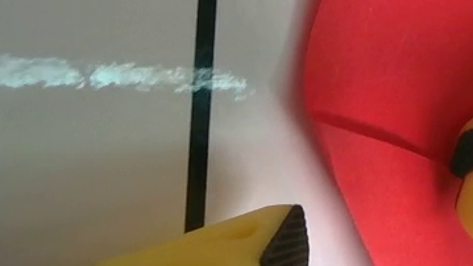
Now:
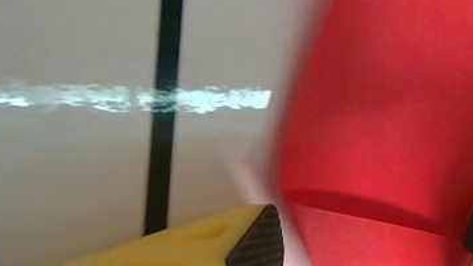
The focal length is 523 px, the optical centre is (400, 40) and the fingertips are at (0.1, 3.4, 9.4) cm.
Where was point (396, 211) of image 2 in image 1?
[398, 137]
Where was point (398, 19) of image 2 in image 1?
out of view
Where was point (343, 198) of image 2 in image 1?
[354, 123]
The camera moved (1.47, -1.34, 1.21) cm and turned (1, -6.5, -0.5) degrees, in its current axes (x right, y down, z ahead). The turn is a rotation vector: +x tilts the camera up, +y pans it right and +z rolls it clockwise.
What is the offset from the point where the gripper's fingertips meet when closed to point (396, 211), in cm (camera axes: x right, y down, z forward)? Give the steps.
Match in image 1: (398, 137)
Lens distortion: small
Without the rotation = (398, 137) rotated by (-1, 6.5, 0.5) degrees = (457, 147)
Disparity in y = 147 - 211 = -64 px
Pixels from centre = 147 - 40 = 107 px
Depth = (focal length * move down - pixels from centre * move ahead) / disparity = (523 * (-1.34) - 107 * 1.21) / (-64) = (-700.82 - 129.47) / (-64) = -830.29 / (-64) = 13.0 cm
Right of the camera = (x - centre x) * depth / focal length = (396 - 400) * 13.0 / 523 = -0.1 cm
Down from the camera = (y - centre y) * depth / focal length = (211 - 40) * 13.0 / 523 = 4.3 cm
Offset = (right, down, depth) - fingertips = (-0.1, 4.3, 13.0) - (0.1, 3.4, 9.4) = (-0.2, 0.9, 3.6) cm
Would the fingertips close on that exact spot? no
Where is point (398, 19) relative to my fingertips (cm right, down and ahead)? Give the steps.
Match in image 1: out of view, so can't triangulate
Estimated depth: about 11.9 cm
Right of the camera = (x - centre x) * depth / focal length = (398 - 400) * 11.9 / 523 = 0.0 cm
Down from the camera = (y - centre y) * depth / focal length = (19 - 40) * 11.9 / 523 = -0.5 cm
Offset = (right, down, depth) - fingertips = (0.0, -0.5, 11.9) - (0.1, 3.4, 9.4) = (-0.1, -3.9, 2.5) cm
Would the fingertips close on that exact spot? no
